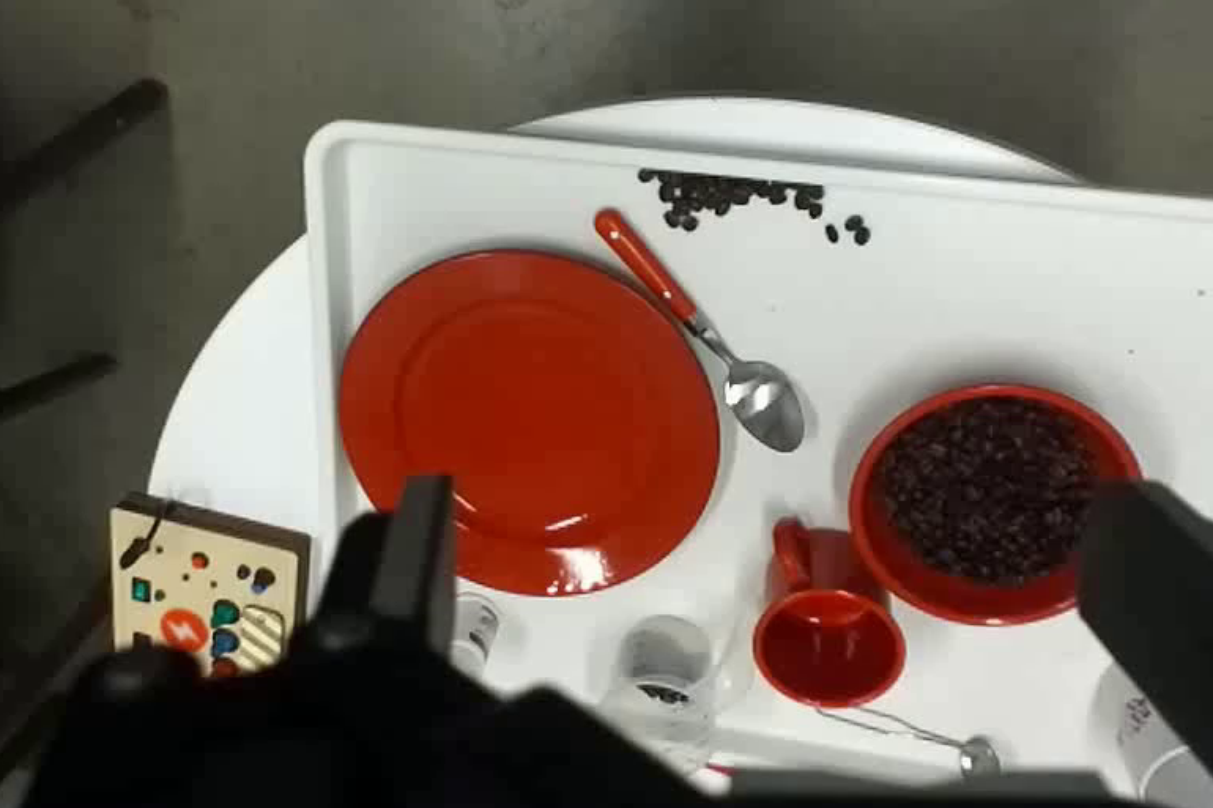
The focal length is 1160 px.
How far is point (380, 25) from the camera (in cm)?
148.2
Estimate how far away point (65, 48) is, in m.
1.611
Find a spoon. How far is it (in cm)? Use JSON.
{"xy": [766, 408], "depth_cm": 73.3}
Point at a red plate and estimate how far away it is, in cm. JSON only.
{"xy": [526, 389], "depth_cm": 76.0}
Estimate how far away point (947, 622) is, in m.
0.772
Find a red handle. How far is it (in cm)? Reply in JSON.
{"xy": [612, 227], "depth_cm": 70.3}
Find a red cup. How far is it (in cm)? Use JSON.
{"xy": [829, 637], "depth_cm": 75.0}
